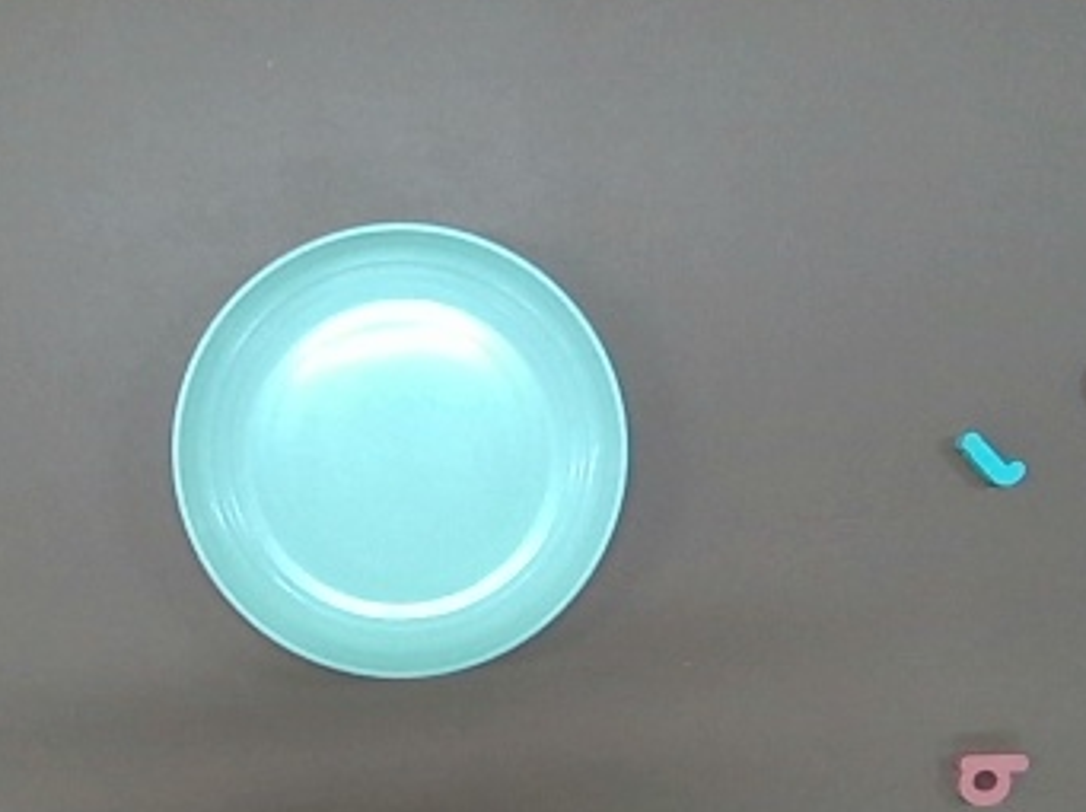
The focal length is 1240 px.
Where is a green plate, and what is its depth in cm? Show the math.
Location: (399, 409)
Endpoints: (240, 291), (560, 611)
Size in the image = √((560 − 240)² + (611 − 291)²) = 453 px
Real size ≈ 19.7 cm
Distance from the camera = focal length × real size / size in the image = 1240 × 19.7 / 453 = 53.9 cm
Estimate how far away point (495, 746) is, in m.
0.575
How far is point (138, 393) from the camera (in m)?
0.556
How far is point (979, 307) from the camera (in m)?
0.555
